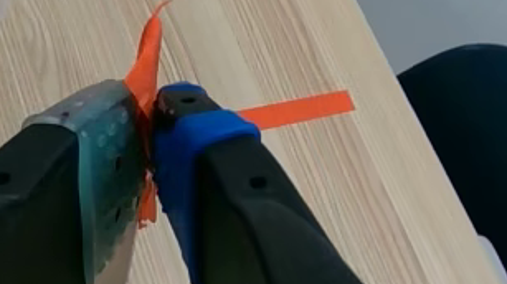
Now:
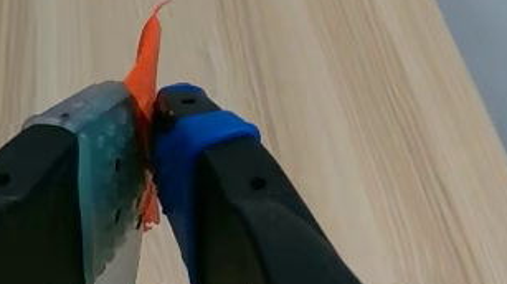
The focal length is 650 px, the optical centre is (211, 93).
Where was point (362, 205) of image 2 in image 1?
out of view
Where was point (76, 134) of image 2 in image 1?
on the gripper
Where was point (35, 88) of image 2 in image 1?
out of view
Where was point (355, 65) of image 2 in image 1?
out of view
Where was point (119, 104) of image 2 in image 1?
on the gripper
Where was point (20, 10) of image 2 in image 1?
out of view
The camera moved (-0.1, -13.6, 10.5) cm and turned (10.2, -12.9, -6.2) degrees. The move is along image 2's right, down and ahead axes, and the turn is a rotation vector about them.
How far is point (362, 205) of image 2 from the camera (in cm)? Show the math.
In image 1: out of view, so can't triangulate
Depth ≈ 49.1 cm
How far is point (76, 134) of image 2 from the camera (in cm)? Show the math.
In image 1: it moves with the camera, so can't triangulate
Depth ≈ 10.3 cm
